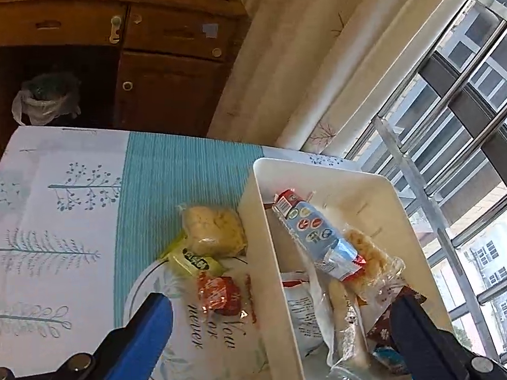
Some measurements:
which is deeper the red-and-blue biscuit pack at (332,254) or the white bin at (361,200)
Probably the white bin.
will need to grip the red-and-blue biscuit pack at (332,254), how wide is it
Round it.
I'd say 4 centimeters.
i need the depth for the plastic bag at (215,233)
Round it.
Depth: 38 centimeters.
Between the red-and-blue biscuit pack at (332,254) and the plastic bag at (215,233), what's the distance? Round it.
My estimate is 14 centimeters.
